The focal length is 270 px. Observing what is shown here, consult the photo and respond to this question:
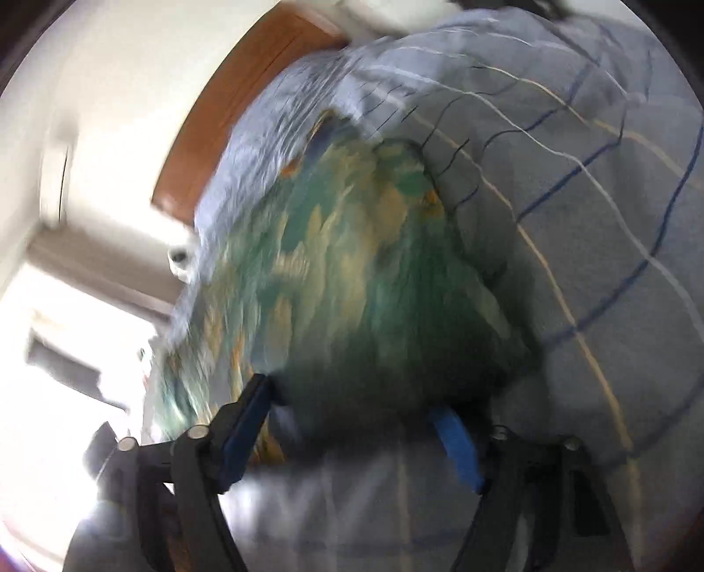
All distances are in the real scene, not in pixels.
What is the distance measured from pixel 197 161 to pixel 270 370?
1.903m

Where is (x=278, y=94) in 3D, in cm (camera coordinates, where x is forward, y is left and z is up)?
(100.8, 33.3, 103.2)

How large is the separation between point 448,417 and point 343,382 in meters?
0.038

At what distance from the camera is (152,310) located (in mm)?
1998

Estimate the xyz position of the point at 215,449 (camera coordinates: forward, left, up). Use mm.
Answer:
(64, 38, -42)

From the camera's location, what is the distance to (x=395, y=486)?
92 millimetres

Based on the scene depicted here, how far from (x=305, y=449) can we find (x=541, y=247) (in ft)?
0.417

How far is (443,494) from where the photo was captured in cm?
7.9

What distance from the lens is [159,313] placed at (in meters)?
2.035

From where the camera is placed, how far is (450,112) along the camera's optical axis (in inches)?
5.96

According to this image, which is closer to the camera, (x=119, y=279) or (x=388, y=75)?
(x=388, y=75)

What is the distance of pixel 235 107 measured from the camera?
121.9 centimetres

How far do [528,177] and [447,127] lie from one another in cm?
9.1

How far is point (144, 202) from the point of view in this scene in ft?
5.299

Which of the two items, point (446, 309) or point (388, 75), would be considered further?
point (388, 75)

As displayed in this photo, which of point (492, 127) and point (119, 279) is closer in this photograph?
point (492, 127)

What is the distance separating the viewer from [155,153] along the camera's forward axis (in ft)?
4.471

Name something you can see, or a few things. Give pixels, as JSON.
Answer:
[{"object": "bright window", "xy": [53, 352]}]
